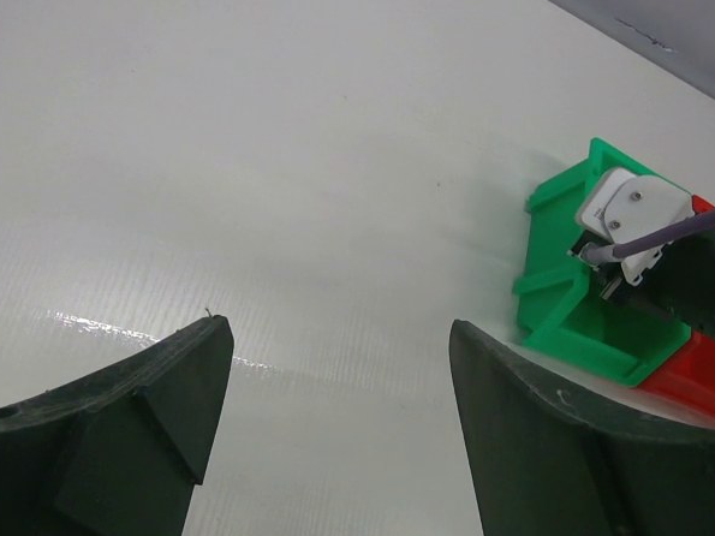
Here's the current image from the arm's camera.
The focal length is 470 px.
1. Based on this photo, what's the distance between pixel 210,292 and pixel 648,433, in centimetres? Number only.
30.7
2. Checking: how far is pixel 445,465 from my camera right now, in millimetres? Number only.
358
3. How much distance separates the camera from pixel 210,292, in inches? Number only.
13.2
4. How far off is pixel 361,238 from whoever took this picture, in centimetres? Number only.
38.6
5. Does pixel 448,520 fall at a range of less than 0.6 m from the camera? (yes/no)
yes
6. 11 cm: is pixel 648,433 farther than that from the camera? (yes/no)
no
